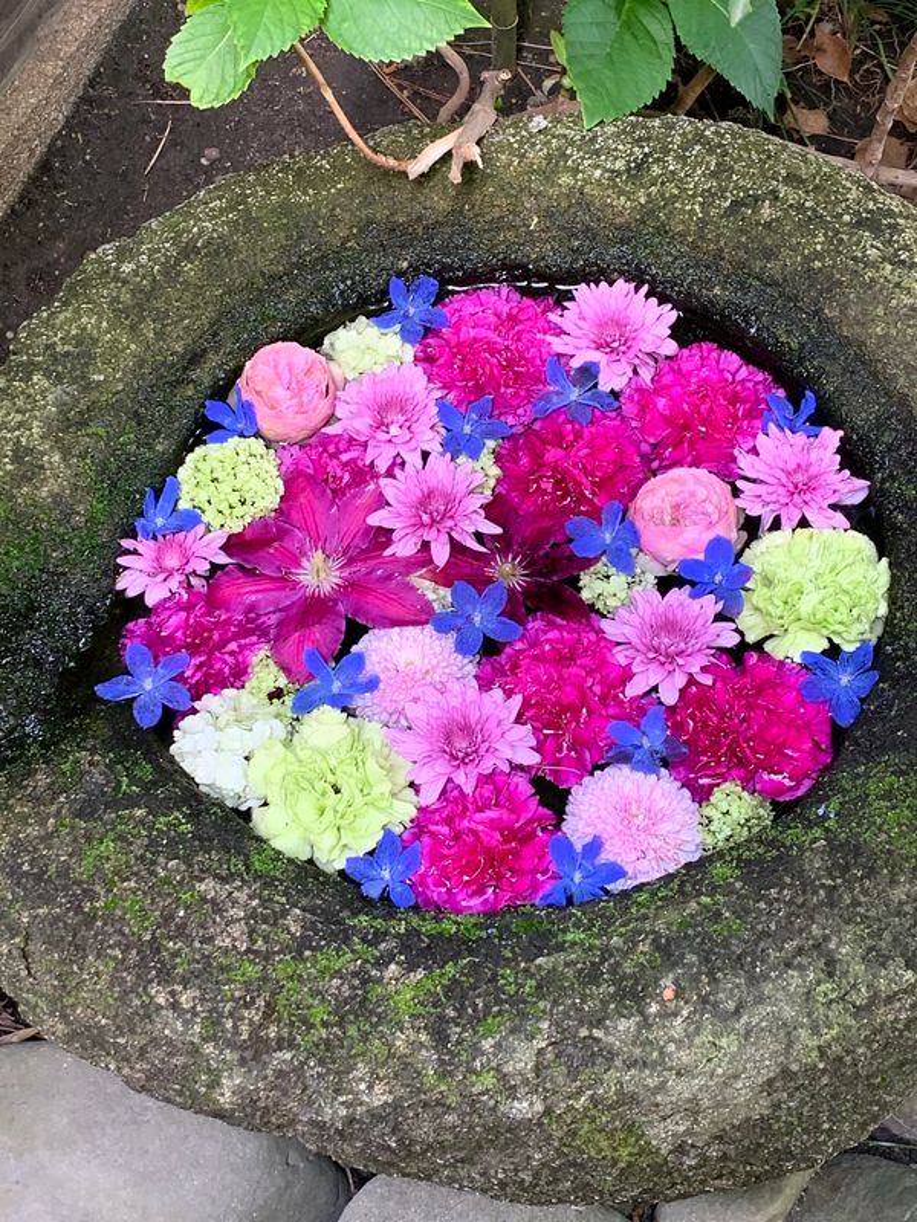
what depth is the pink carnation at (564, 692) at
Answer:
Estimated at 72.3cm.
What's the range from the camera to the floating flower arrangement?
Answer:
75.2cm, roughly.
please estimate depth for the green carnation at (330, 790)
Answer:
Approximately 71.4cm.
